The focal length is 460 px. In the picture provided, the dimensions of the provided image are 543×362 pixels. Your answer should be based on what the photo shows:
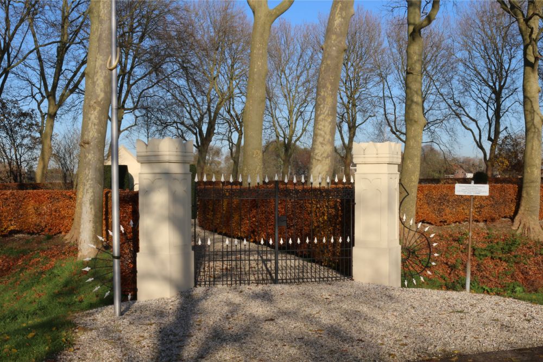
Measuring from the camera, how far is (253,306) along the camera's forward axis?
644 cm

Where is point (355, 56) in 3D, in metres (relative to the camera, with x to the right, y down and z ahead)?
(5.72, -8.42, 31.44)

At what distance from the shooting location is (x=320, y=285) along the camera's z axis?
25.3ft

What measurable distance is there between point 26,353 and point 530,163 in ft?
46.9

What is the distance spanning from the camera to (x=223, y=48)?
2966 centimetres

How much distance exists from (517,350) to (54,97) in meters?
20.0

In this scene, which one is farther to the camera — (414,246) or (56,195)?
(56,195)

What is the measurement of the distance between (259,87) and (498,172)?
1992 centimetres

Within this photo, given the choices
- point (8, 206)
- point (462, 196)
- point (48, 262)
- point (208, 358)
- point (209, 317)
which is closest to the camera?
point (208, 358)

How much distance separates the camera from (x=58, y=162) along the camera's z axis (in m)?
25.9

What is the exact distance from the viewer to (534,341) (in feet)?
17.3

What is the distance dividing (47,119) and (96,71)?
11351 millimetres

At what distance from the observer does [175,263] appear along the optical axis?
7105 mm

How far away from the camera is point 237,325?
570 centimetres

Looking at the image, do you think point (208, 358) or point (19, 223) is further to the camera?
point (19, 223)

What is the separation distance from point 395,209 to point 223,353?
14.4 feet

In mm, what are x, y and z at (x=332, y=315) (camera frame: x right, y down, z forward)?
(800, 1764, 6078)

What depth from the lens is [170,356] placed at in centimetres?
488

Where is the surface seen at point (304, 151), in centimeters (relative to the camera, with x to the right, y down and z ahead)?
(378, -338, 5259)

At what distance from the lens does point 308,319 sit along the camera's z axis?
5.91m

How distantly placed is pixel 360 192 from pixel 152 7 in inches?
663

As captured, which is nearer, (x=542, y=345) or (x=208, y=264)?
(x=542, y=345)

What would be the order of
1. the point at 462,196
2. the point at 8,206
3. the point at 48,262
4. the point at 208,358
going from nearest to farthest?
1. the point at 208,358
2. the point at 48,262
3. the point at 8,206
4. the point at 462,196
